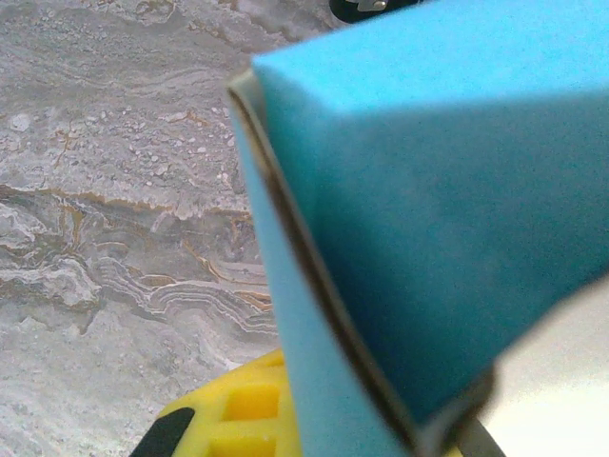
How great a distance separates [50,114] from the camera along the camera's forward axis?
197 millimetres

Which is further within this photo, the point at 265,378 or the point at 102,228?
the point at 102,228

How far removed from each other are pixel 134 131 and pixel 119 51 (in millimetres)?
49

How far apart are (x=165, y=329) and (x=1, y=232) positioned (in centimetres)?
9.9

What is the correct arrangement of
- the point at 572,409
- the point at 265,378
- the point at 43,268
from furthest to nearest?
the point at 43,268
the point at 572,409
the point at 265,378

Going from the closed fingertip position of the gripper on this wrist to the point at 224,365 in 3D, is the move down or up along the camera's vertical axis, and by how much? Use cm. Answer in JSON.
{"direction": "down", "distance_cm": 2.8}

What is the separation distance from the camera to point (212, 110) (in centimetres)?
19.5

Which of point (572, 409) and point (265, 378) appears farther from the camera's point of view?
point (572, 409)

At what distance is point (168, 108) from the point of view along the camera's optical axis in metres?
0.20

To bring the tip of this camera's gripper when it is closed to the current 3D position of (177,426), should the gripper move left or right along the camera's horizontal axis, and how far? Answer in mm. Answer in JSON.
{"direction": "left", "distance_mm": 22}

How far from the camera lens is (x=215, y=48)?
0.20 m

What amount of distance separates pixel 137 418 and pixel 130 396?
0.01 metres

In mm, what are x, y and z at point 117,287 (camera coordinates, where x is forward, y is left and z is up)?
(181, 93, -28)

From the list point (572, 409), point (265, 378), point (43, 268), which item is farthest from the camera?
point (43, 268)

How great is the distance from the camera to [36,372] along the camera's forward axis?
0.17 m

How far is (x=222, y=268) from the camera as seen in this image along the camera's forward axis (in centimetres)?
18.1

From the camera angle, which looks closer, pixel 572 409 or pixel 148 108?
pixel 572 409

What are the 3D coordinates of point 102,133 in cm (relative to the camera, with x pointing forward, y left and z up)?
(19.4, 10.9, 5.0)

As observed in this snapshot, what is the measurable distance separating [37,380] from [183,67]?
17.1cm

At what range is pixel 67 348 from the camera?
176 millimetres

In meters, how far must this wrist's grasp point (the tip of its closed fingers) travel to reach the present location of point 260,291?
0.09

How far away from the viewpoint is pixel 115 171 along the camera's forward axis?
19.1 centimetres

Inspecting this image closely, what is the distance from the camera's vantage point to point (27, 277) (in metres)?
0.18

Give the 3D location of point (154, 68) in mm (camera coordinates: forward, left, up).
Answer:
(200, 84, 87)

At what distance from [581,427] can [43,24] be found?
338 mm

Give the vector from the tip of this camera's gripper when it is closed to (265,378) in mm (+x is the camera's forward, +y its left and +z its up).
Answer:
(-20, 10, 6)

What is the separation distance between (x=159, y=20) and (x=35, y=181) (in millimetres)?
109
